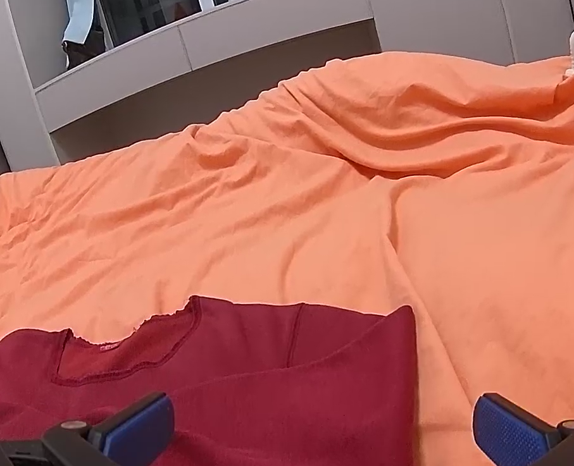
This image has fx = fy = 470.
Query: What's the z-distance of point (380, 119) from the camera (mm)?
Result: 681
Query: Estimate depth: point (523, 217). Use mm.
Result: 358
Query: I'd like the distance from the camera to point (66, 177). Use mm.
Result: 1160
